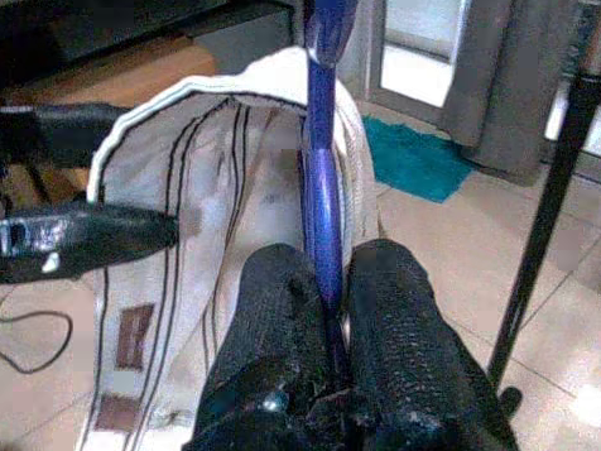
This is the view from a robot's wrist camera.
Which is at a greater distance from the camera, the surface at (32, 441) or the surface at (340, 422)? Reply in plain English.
The surface at (32, 441) is further.
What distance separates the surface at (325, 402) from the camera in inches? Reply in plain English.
I'd estimate 2.5 in.
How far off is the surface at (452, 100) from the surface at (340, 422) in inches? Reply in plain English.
They're about 55.0 in apart.
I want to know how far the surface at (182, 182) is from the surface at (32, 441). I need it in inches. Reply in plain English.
About 40.3 in, straight-line.
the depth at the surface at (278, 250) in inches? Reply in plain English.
Roughly 3.5 in from the viewpoint.
